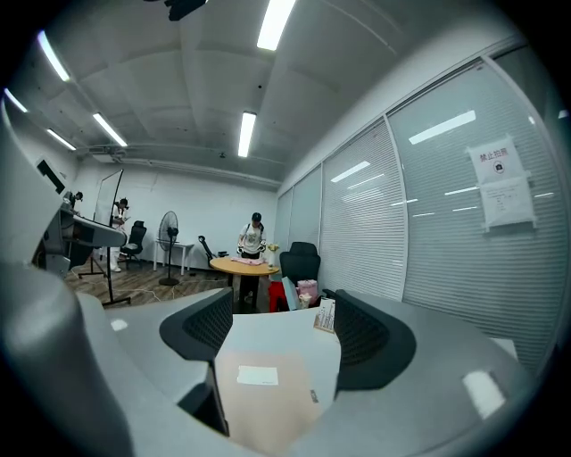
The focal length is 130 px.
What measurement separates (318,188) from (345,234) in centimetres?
88.5

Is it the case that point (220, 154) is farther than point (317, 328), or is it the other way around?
point (220, 154)

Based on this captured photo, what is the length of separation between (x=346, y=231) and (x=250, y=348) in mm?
1276

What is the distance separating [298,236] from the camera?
7.573ft

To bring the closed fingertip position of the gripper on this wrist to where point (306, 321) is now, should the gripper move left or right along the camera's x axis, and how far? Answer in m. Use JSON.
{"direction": "right", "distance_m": 0.115}

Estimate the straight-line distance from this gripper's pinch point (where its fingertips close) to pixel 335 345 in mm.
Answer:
517

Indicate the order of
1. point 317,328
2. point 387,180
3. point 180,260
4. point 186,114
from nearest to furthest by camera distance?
point 317,328 < point 387,180 < point 186,114 < point 180,260

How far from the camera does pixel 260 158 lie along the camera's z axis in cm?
288.7

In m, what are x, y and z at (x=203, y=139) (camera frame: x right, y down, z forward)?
(-2.192, -2.353, 3.036)

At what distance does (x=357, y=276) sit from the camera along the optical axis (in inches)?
43.06

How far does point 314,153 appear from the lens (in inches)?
83.18

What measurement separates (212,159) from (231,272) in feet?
11.457

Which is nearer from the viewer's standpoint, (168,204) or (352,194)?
(352,194)

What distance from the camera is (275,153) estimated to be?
3.461 meters

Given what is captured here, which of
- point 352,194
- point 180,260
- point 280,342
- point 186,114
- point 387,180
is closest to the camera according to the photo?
point 280,342

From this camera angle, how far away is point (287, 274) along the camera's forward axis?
1.493 meters

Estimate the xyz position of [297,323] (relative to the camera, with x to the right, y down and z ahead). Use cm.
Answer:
(6.4, 45.1, 53.7)

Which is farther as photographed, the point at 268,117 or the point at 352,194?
the point at 268,117

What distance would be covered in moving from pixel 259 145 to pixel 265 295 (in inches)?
139.54

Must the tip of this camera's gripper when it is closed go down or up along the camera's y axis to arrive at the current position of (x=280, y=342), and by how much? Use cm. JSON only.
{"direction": "down", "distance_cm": 37.3}

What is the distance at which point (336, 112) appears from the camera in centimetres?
157.7

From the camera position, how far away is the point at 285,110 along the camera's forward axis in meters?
2.121

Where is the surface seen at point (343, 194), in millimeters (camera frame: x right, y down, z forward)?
(673, -346, 1413)

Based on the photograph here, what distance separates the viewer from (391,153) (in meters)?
0.876

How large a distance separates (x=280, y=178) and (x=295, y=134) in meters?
1.331

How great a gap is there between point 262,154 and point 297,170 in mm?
1471

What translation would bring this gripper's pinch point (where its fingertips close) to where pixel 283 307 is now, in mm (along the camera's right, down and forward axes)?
(4, 724, 1051)
